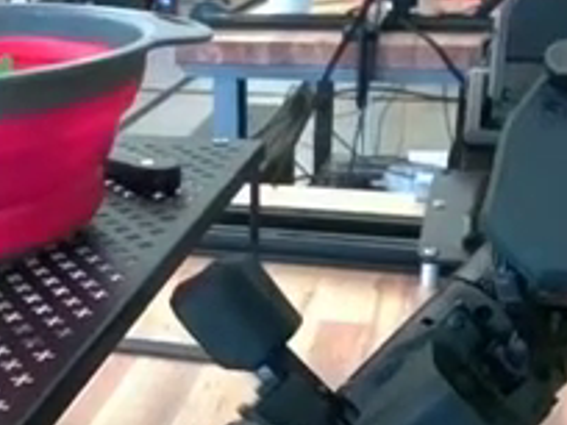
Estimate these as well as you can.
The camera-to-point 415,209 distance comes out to 78.2 cm.
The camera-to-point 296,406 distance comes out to 31.4 cm.
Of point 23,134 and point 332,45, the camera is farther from point 332,45.
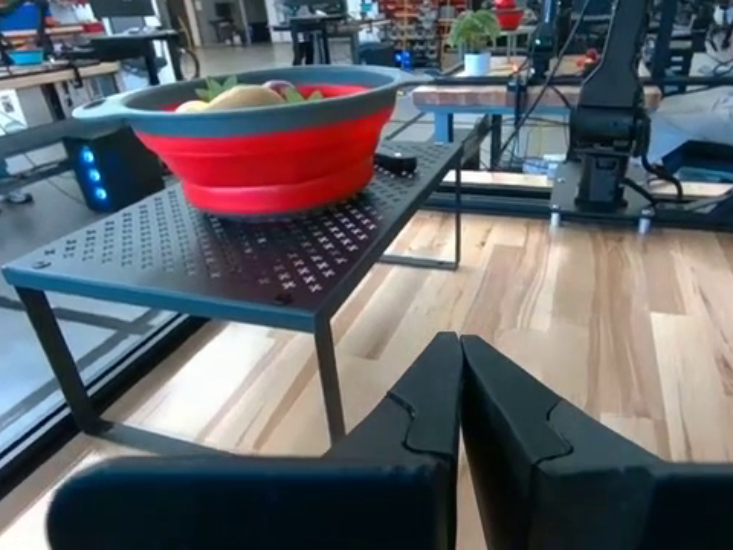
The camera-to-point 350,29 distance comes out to 433.0 cm.
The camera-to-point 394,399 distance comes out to 7.4 cm.
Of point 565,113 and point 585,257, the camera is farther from point 565,113.
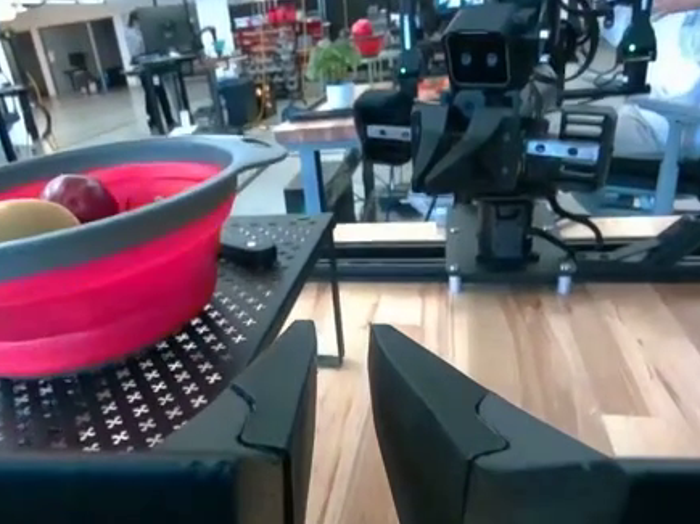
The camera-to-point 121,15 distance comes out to 446.1 cm.
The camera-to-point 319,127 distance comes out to 157.7 cm.
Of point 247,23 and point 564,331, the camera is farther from point 247,23.
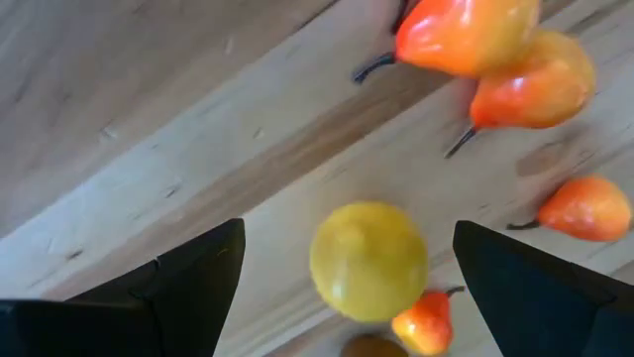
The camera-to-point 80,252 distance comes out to 11.5 cm.
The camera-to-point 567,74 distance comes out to 9.5 cm.
